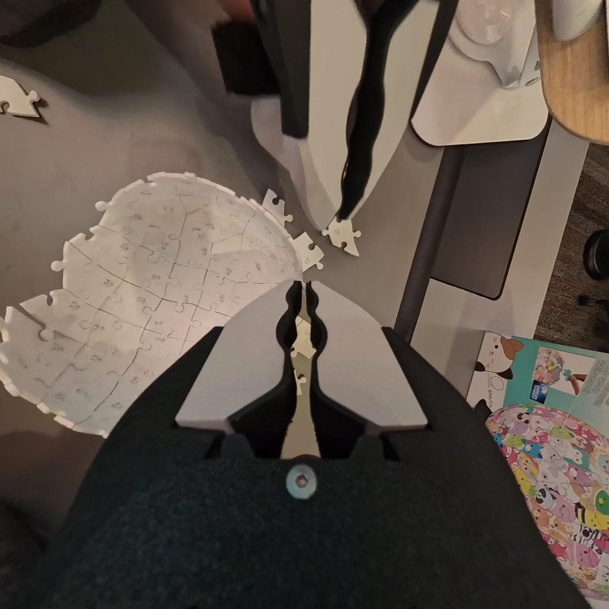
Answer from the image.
> how far between pixel 160,3 and the half-built puzzle ball at pixel 165,280
Measure in cm.
19.7 centimetres
> the half-built puzzle ball at pixel 165,280 further from lens than pixel 183,176
Yes or no?
yes
> Work out how far pixel 223,302 is from pixel 555,311. Measure in cm.
162.3 centimetres
> Say whether pixel 223,302 sits closer to the lens than pixel 505,128 does. Yes or no?
yes
> Please compute the straight-line distance between pixel 183,176 and pixel 126,309. Measure in cm.
9.7 centimetres
> what's the real distance pixel 399,45 to pixel 505,128
Measure in cm.
24.1 centimetres
